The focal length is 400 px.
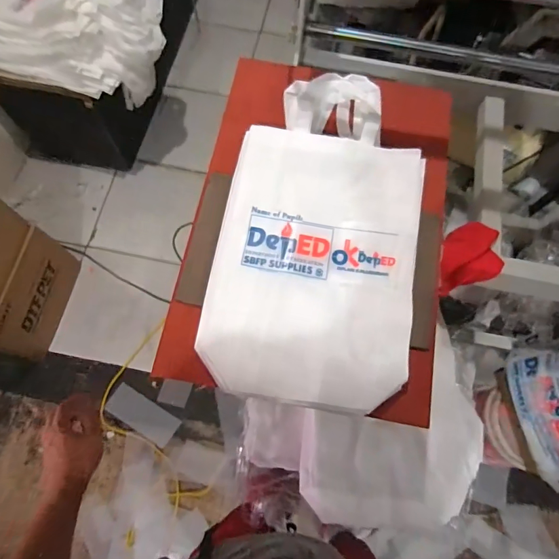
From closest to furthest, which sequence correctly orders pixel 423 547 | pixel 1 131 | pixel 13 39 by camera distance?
pixel 13 39
pixel 423 547
pixel 1 131

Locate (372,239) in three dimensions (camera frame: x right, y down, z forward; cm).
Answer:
(14.3, -6.1, 62.2)

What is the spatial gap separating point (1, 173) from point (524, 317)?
1.947 meters

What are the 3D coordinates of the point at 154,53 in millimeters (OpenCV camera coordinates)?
(-392, -709, 1262)

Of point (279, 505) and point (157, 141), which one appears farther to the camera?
point (157, 141)

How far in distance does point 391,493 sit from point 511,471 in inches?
33.40

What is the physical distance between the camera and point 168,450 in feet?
4.487

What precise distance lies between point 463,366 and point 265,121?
2.313ft

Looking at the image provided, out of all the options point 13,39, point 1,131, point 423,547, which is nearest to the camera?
point 13,39

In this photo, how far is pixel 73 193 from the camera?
1578 mm

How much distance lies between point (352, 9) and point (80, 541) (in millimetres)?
1992

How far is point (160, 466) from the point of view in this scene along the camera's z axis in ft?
4.447

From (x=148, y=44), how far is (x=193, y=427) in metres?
1.221

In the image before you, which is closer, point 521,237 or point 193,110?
point 521,237

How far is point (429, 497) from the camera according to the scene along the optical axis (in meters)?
0.748

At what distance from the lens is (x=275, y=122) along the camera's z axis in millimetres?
721

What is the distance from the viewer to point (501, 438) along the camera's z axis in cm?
98.7

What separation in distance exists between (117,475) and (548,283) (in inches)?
58.53

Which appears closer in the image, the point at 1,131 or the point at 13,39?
the point at 13,39

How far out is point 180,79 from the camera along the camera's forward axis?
5.881ft

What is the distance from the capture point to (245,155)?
658 mm

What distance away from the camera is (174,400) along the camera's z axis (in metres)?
1.345

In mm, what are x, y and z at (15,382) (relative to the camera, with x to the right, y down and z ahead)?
(-921, 361, 1404)
